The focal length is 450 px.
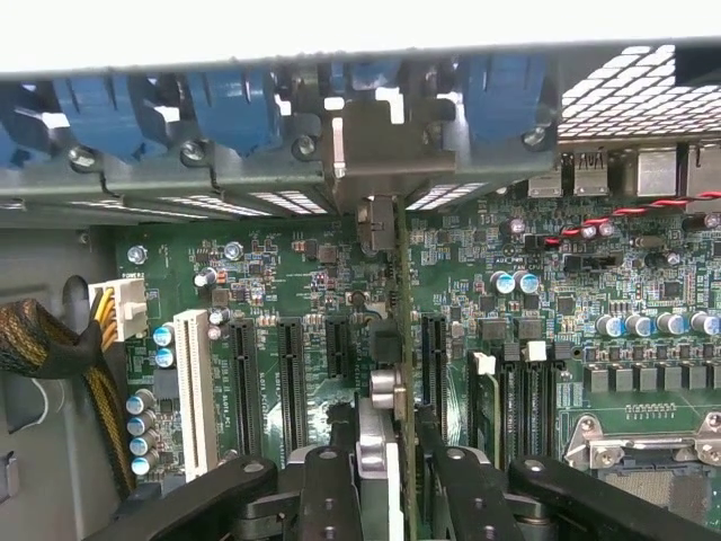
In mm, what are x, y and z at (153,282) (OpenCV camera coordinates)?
(-89, 3, 191)

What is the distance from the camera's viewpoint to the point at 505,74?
63mm

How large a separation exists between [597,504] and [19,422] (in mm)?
168

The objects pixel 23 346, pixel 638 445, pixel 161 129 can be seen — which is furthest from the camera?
pixel 638 445

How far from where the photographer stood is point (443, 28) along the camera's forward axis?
3.8cm

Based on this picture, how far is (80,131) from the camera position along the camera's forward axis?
0.067 meters

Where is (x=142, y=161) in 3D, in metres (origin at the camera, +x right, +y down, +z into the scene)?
(-0.039, -0.020, 0.078)

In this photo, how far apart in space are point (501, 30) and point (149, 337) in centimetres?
19.3

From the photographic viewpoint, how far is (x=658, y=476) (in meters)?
0.193

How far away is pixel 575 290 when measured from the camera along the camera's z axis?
0.189 metres

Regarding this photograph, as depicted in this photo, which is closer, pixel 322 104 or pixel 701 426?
pixel 322 104

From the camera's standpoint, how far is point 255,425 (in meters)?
0.193

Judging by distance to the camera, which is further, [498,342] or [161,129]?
[498,342]

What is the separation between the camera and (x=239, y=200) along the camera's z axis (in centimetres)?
10.7

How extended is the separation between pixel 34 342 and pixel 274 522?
3.49 inches

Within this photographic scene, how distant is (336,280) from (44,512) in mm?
134

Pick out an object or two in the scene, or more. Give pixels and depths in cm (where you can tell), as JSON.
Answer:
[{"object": "gpu", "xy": [397, 339]}, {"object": "motherboard", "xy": [541, 327], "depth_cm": 18.4}]

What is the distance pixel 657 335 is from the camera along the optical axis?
0.190 meters
